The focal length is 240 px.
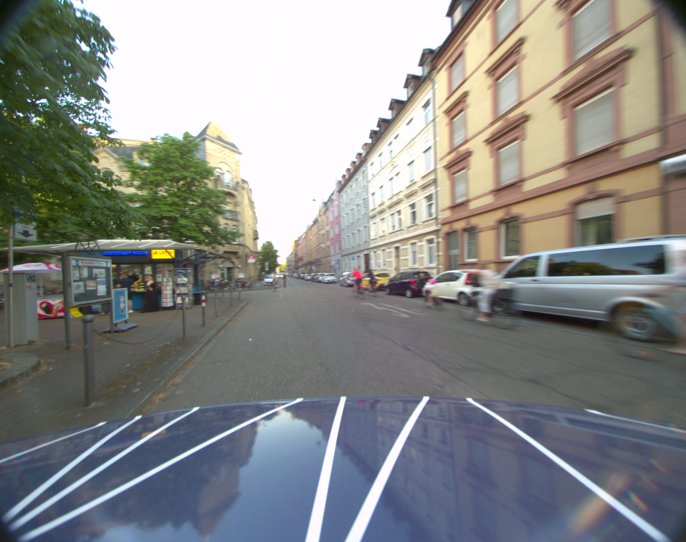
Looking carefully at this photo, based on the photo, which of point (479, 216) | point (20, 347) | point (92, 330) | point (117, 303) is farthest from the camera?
point (479, 216)

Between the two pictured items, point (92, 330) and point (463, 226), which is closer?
point (92, 330)

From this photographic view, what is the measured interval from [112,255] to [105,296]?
5.29 meters

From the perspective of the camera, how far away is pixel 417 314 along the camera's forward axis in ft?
29.3

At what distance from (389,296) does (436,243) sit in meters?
5.85

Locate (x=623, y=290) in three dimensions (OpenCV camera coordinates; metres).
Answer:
(5.56, 0.38, 4.81)

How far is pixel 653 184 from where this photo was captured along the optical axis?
24.8 ft

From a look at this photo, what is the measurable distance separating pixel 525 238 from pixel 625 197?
354 cm

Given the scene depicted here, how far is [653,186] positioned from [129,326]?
56.2 feet

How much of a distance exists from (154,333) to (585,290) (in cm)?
1097

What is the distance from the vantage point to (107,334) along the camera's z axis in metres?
6.42

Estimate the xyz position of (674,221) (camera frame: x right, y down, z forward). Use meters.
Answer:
(9.61, -1.44, 7.06)

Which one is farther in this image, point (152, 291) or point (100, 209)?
point (152, 291)

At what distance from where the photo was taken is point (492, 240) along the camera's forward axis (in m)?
13.3

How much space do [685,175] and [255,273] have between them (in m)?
45.1

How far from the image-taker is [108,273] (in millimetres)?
6442

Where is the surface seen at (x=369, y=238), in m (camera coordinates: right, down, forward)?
(3.36, -4.00, 30.73)

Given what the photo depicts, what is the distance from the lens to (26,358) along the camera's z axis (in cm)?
514

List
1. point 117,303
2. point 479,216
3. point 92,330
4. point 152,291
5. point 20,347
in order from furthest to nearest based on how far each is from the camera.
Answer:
point 479,216 > point 152,291 > point 92,330 > point 117,303 > point 20,347

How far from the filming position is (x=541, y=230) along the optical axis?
1081 centimetres

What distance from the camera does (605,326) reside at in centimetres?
515

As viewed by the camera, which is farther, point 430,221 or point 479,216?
point 430,221

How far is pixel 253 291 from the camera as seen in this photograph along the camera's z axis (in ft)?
79.8
